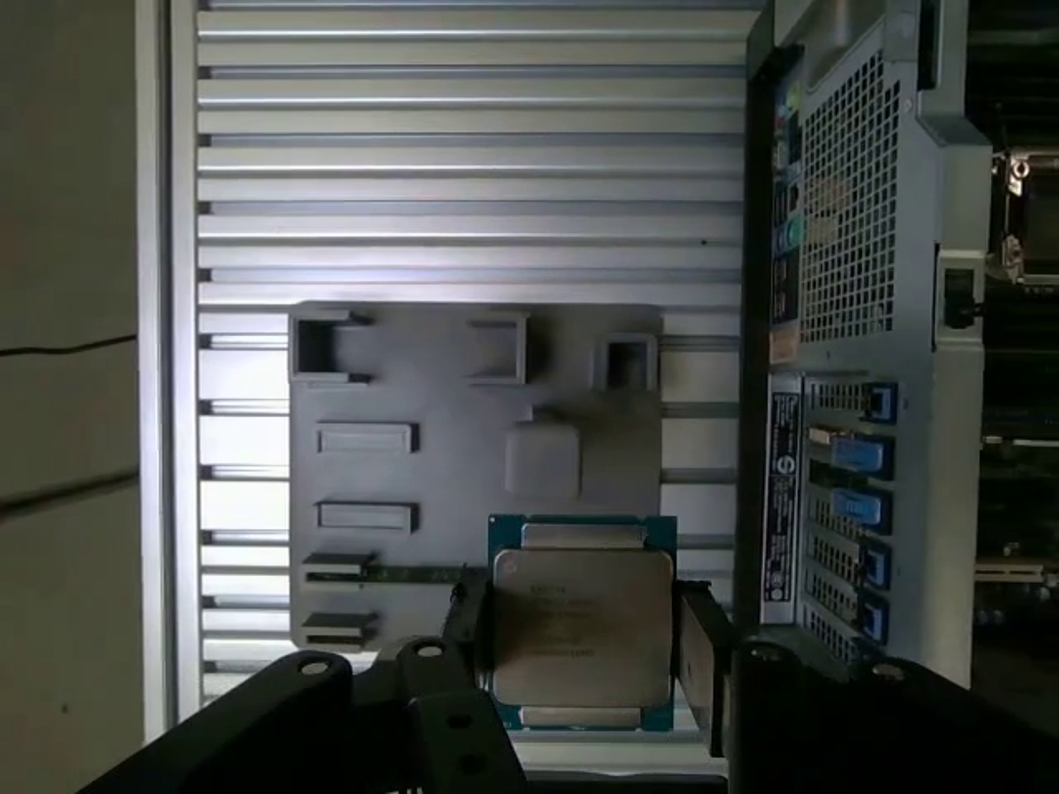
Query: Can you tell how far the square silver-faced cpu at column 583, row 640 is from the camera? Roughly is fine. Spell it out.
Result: Sixteen centimetres
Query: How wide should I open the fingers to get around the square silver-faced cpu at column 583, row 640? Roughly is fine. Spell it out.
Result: Four centimetres
